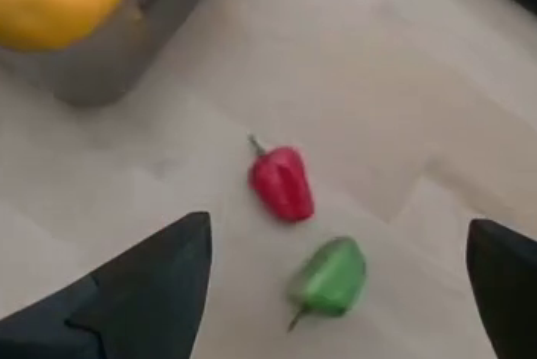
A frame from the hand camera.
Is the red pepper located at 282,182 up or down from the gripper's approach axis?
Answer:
down
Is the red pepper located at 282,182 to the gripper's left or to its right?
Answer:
left
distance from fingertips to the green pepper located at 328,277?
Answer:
117 mm
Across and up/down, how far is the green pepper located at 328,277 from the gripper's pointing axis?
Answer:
right 3 mm, then down 74 mm
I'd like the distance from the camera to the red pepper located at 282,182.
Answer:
230 mm
